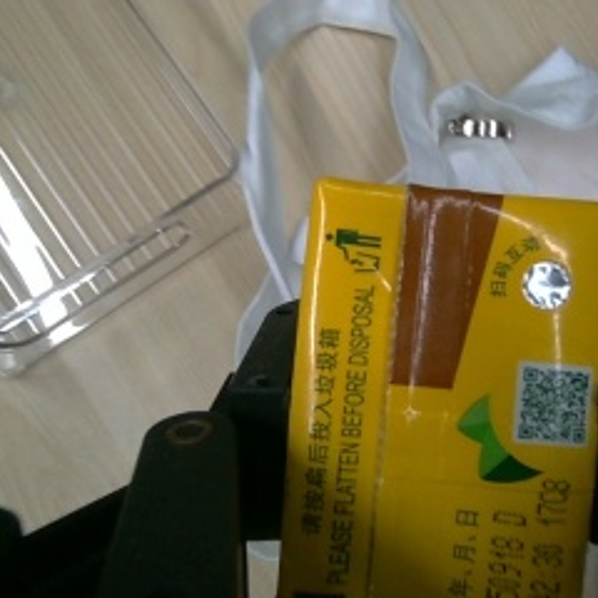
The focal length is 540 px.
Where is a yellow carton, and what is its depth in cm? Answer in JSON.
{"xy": [457, 292], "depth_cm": 7.2}
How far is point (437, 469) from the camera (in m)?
0.072
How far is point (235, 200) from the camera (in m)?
0.278
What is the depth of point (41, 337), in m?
0.264
